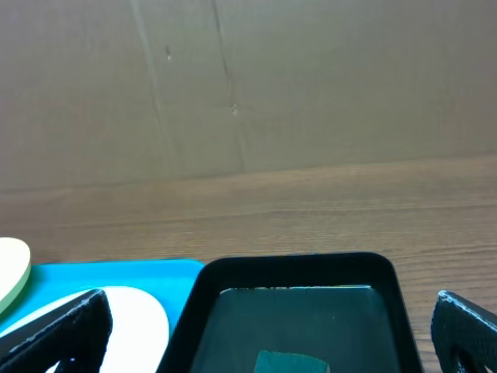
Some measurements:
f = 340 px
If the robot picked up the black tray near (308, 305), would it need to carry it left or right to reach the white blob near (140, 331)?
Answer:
Left
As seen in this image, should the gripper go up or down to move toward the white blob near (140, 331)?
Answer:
Down
